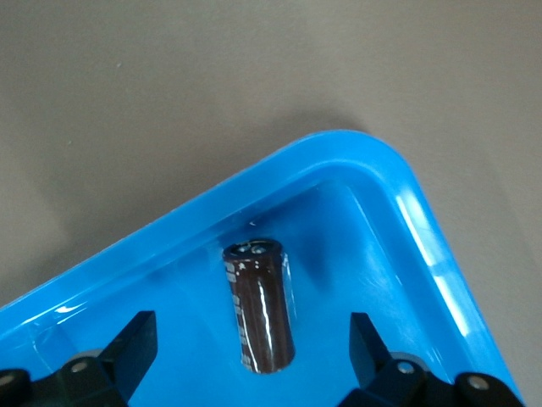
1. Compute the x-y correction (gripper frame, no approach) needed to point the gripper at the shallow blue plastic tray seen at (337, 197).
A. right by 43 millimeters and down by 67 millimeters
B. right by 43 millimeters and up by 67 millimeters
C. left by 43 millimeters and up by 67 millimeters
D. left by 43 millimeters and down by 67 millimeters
B
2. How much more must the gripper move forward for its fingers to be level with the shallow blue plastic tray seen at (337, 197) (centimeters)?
0.8 centimeters
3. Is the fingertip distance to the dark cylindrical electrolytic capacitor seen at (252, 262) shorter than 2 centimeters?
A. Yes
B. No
B
